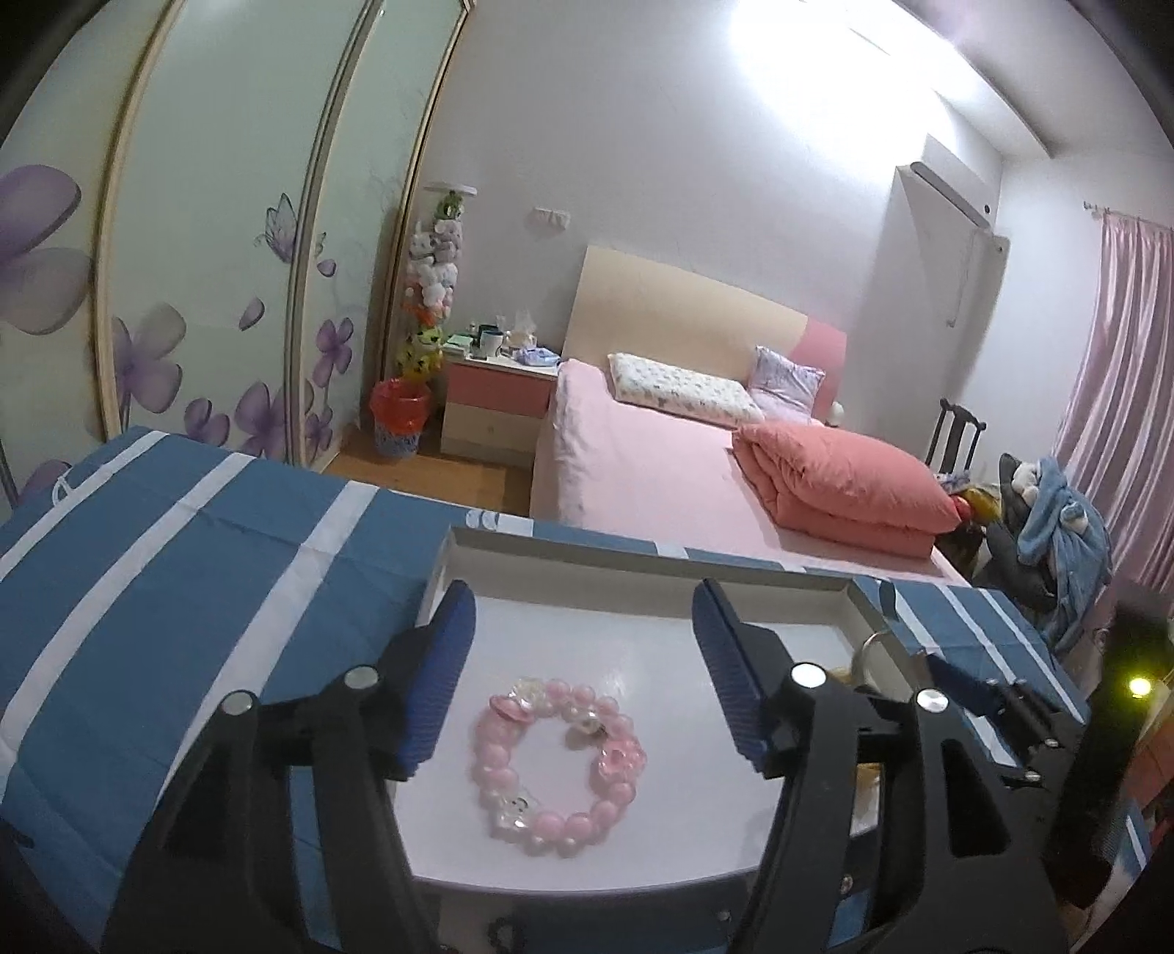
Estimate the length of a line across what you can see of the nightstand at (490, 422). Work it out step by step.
True size ~ 45.7 cm
Edge pixels: (484, 460), (503, 357)
Size in pixels = sqrt((503 - 484)**2 + (460 - 357)**2) = 105 px
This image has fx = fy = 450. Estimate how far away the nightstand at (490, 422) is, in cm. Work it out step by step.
Distance from the camera = focal length * true size / size in pixels = 450 * 45.7 / 105 = 195.9 cm
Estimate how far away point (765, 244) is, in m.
1.914
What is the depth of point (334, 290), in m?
1.344
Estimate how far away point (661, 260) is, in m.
1.945
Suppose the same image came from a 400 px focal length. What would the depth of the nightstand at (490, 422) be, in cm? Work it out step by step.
Distance from the camera = focal length * true size / size in pixels = 400 * 45.7 / 105 = 174.1 cm
